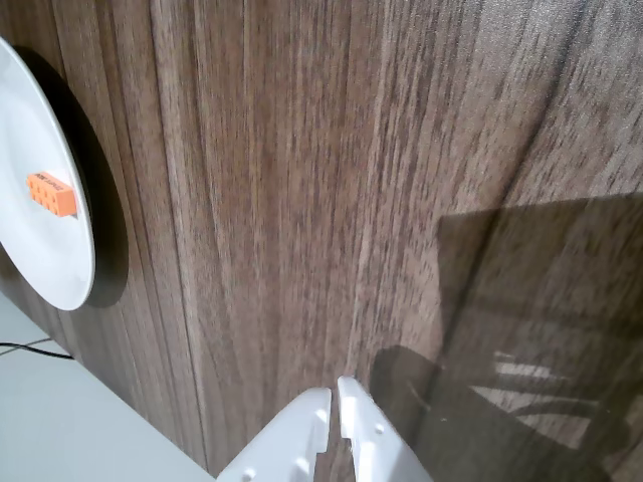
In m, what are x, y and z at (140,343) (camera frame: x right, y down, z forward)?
(-0.118, 0.062, 0.268)

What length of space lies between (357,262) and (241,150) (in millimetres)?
65

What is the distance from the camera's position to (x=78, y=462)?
315 millimetres

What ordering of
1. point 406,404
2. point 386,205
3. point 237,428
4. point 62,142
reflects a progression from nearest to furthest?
point 386,205 → point 406,404 → point 62,142 → point 237,428

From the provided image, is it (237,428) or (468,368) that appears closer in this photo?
(468,368)

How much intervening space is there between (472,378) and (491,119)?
0.078 metres

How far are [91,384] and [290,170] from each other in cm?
37.0

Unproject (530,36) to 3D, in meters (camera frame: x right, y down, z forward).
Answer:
(0.053, -0.051, 0.077)

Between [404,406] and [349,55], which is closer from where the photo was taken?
[349,55]

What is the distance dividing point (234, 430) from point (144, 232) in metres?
0.137

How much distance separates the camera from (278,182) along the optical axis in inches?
5.28

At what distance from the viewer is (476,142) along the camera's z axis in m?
0.090

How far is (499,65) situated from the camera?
82 millimetres

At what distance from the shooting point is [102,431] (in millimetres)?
335

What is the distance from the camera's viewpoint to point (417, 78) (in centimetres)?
9.4

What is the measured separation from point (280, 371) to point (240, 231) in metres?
0.073

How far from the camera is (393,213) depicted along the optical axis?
11.1 cm

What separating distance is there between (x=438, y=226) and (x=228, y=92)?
0.092 meters

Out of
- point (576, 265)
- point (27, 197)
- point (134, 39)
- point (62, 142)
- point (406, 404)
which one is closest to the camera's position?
point (576, 265)

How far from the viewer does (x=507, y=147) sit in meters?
0.087

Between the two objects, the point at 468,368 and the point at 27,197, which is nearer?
the point at 468,368

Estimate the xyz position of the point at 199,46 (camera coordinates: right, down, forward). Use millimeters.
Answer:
(-36, -84, 135)

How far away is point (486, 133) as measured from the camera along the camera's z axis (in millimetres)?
88
